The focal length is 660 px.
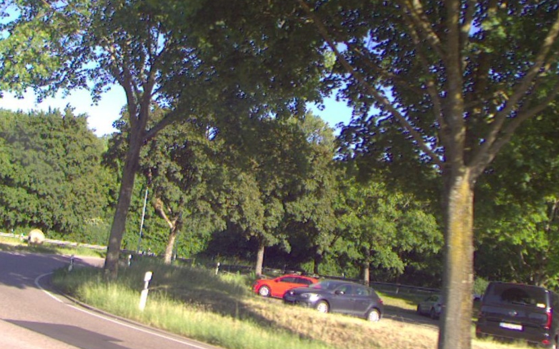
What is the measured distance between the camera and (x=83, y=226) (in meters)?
74.8

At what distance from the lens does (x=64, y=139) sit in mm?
73107

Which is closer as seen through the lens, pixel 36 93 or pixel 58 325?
pixel 58 325

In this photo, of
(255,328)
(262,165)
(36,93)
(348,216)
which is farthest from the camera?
(348,216)

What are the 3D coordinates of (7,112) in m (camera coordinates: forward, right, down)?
(74.85, -31.79, -7.12)

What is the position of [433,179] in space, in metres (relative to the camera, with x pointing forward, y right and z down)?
(16.49, 3.58, 0.15)

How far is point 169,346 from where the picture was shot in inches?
445

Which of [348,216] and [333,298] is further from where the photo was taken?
[348,216]

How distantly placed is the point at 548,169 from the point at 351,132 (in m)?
4.27

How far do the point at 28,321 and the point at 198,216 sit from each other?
30487 millimetres

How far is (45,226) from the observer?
7315cm

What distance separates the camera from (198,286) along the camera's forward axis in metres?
21.7

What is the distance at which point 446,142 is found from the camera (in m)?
12.2

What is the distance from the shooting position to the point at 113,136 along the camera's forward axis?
139 ft

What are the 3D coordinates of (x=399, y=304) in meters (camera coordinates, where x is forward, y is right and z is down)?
(53.99, 9.42, 10.05)

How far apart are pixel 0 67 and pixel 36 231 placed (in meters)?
43.3

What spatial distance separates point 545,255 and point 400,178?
1732 centimetres

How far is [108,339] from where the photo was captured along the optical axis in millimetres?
10683

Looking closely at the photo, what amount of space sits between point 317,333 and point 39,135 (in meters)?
62.9

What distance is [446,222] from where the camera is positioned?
38.6 feet

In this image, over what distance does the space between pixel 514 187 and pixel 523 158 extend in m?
0.91

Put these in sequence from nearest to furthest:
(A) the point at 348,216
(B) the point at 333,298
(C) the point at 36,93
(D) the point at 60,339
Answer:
(D) the point at 60,339, (C) the point at 36,93, (B) the point at 333,298, (A) the point at 348,216

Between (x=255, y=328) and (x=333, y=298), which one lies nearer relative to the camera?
(x=255, y=328)
